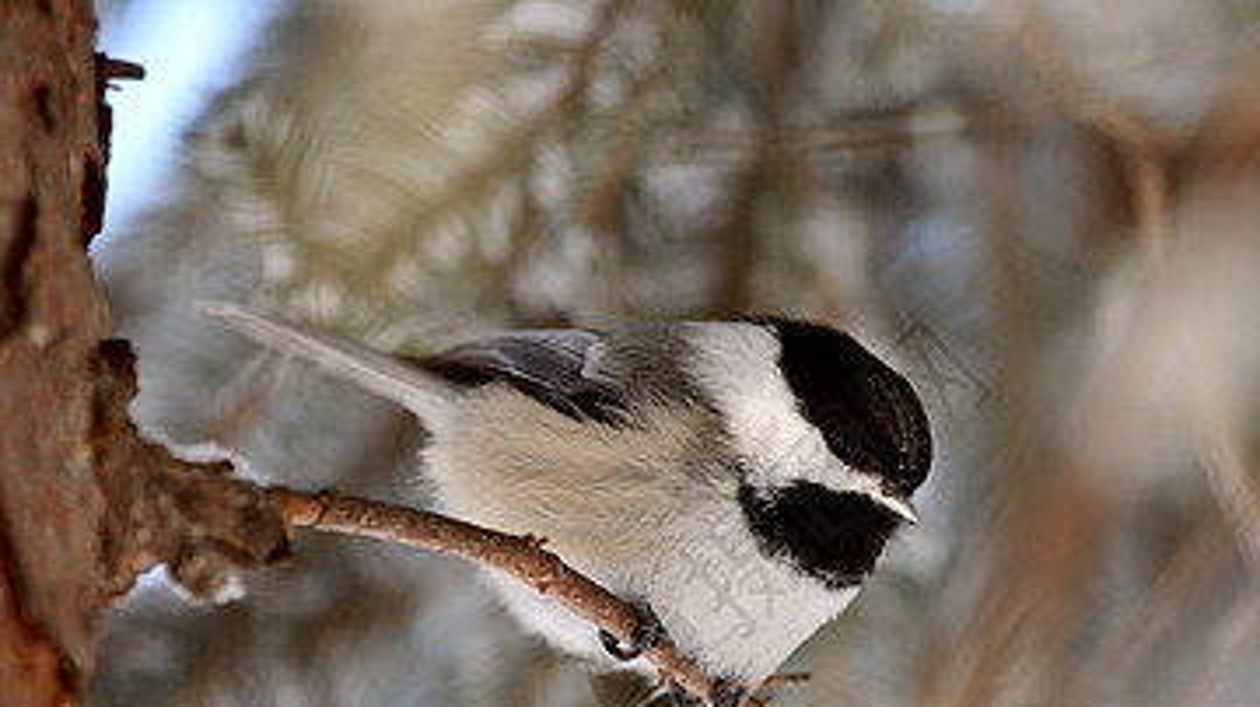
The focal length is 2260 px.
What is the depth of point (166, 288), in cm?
32.6
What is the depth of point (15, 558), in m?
0.210
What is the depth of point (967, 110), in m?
0.342
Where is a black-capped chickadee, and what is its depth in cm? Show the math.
Pixel: (666, 467)
Edge pixels: (218, 313), (911, 516)
Span in pixels = √((911 − 218)² + (516 − 313)²) = 722 px
Real span ≈ 10.5 cm
Distance from the camera = focal length × real span ÷ span in pixels = 2260 × 10.5 ÷ 722 = 32.9 cm
